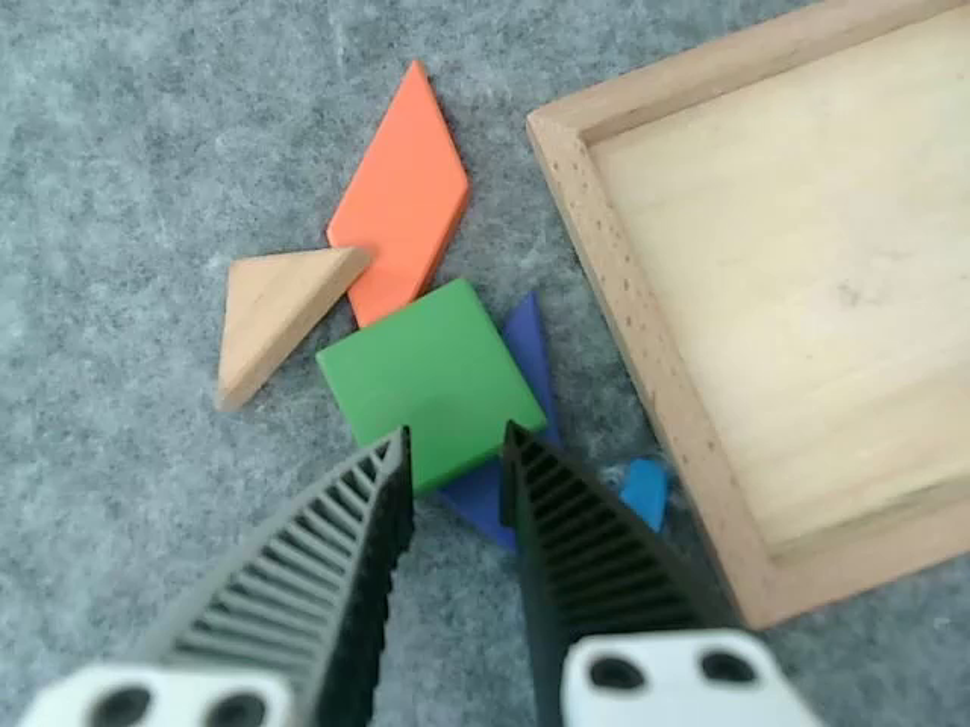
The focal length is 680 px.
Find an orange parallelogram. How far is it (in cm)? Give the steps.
Pixel: (405, 196)
Endpoints: (351, 307), (447, 121)
Apparent size = √((447 - 351)² + (307 - 121)²) = 209 px
Actual size ≈ 5.0 cm
Depth = focal length × actual size / apparent size = 680 × 5.0 / 209 = 16.3 cm
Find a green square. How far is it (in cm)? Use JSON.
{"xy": [428, 377], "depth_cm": 13.7}
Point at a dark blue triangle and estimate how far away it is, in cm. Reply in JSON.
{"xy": [526, 341], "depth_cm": 14.7}
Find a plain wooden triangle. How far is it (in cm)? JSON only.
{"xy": [281, 311], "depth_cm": 15.3}
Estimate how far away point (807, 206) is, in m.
0.157
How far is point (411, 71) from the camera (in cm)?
16.5
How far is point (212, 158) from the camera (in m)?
0.170
